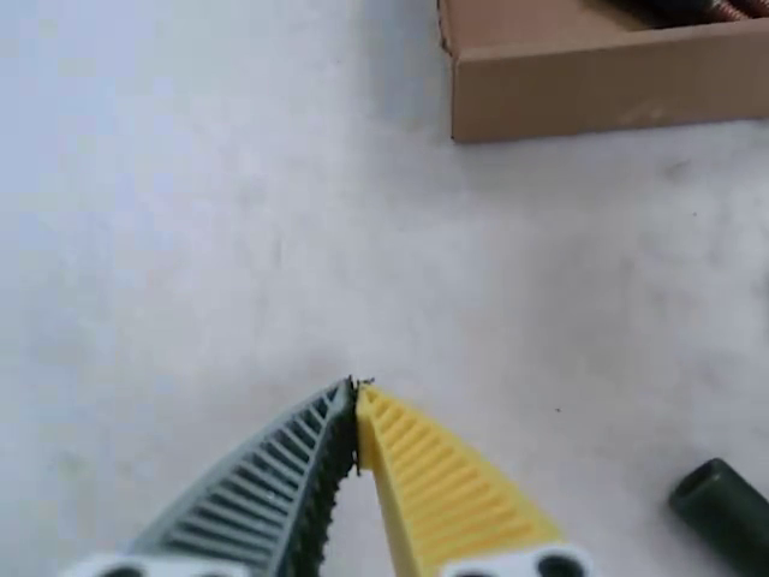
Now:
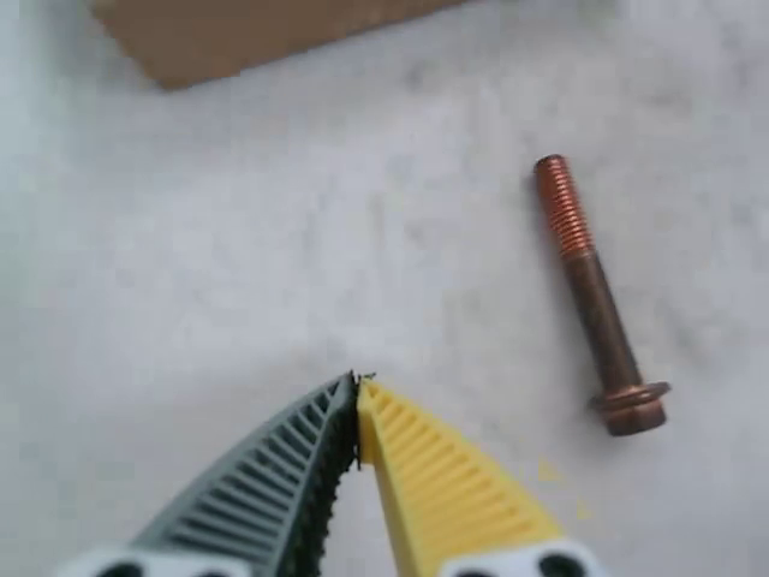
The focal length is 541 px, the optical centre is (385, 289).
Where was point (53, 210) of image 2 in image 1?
[348, 217]
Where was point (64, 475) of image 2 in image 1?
hidden
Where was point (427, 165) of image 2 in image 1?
[680, 247]
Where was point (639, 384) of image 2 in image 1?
out of view
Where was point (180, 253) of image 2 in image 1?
[444, 272]
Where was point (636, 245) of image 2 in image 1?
out of view
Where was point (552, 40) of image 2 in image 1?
out of view
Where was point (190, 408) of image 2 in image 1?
[427, 404]
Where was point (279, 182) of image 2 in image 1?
[540, 233]
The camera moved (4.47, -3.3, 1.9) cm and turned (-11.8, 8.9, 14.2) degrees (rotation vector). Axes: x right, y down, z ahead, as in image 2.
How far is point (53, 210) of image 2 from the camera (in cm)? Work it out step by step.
In image 1: (348, 217)
Lens distortion: small
With the camera's turn undone = (348, 217) rotated by (11.8, -8.9, -14.2) degrees = (226, 119)
Shift in x = 226 - 53 = 173 px
Pixels from centre = 226 - 385 = -159 px
Depth = (focal length * move right - pixels from centre * move ahead) / shift = (541 * 4.47 - (-159) * 1.9) / 173 = (2418.27 - (-302.1)) / 173 = 2720.37 / 173 = 15.7 cm
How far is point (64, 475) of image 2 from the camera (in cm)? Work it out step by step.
In image 1: hidden, so can't triangulate
Depth: about 14.8 cm
